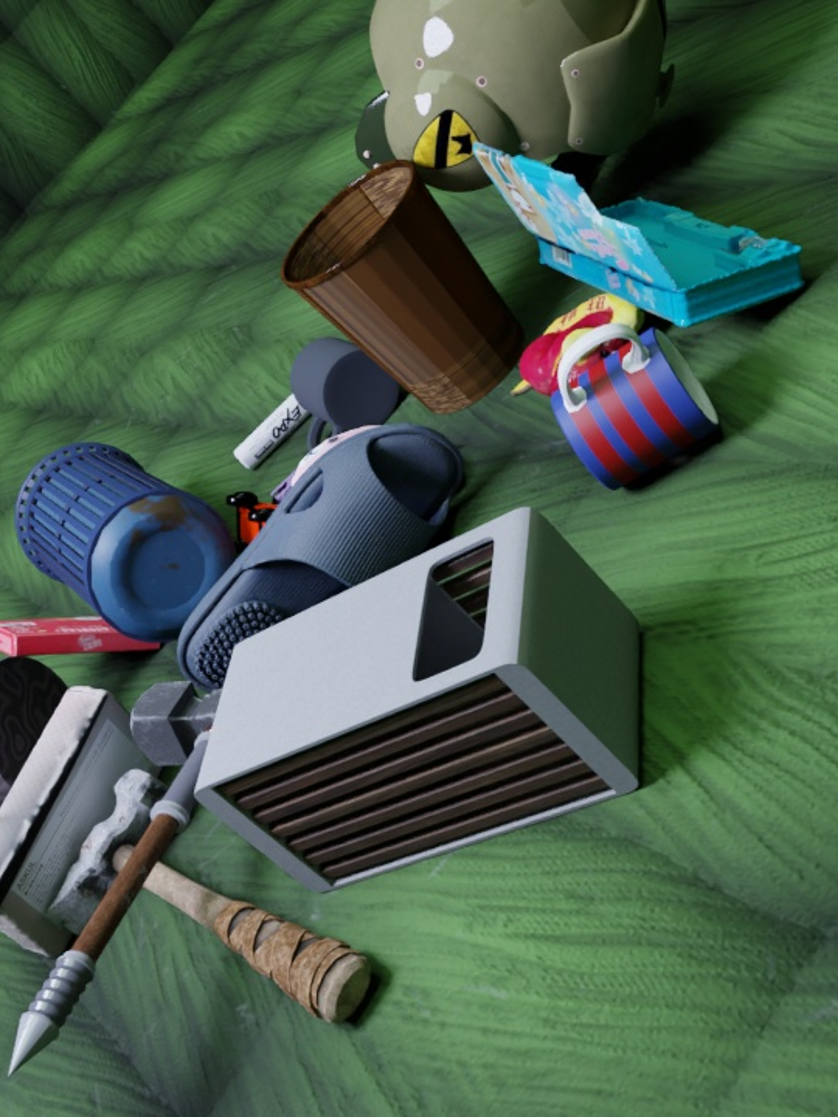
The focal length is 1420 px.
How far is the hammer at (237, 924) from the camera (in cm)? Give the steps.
Edge pixels: (96, 826), (374, 977)
True size across the view: about 20.1 cm
Size in pixels = sqrt((374 - 96)^2 + (977 - 826)^2) = 316 px
Depth = focal length * true size / size in pixels = 1420 * 20.1 / 316 = 90.3 cm
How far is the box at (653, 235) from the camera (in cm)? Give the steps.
Edge pixels: (479, 164), (801, 268)
True size across the view: about 23.7 cm
Size in pixels = sqrt((801 - 479)^2 + (268 - 164)^2) = 338 px
Depth = focal length * true size / size in pixels = 1420 * 23.7 / 338 = 99.6 cm
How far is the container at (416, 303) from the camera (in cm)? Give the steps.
Edge pixels: (326, 204), (503, 380)
True size across the view: about 19.8 cm
Size in pixels = sqrt((503 - 326)^2 + (380 - 204)^2) = 250 px
Depth = focal length * true size / size in pixels = 1420 * 19.8 / 250 = 112.5 cm
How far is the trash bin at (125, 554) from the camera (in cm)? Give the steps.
Edge pixels: (30, 469), (203, 598)
True size across the view: about 19.0 cm
Size in pixels = sqrt((203 - 30)^2 + (598 - 469)^2) = 216 px
Depth = focal length * true size / size in pixels = 1420 * 19.0 / 216 = 124.9 cm
